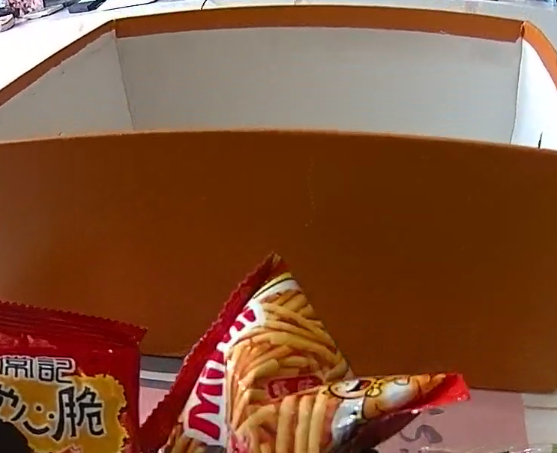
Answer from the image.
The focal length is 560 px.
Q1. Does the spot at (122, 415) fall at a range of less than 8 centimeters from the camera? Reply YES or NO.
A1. NO.

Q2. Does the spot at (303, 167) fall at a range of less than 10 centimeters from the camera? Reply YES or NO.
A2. NO.

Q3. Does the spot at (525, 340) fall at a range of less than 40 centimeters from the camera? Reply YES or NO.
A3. YES.

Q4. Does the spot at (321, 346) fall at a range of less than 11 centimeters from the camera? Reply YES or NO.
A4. NO.

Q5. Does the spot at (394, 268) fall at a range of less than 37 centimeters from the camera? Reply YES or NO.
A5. YES.

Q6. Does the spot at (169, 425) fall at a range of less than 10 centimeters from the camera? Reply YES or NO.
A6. NO.

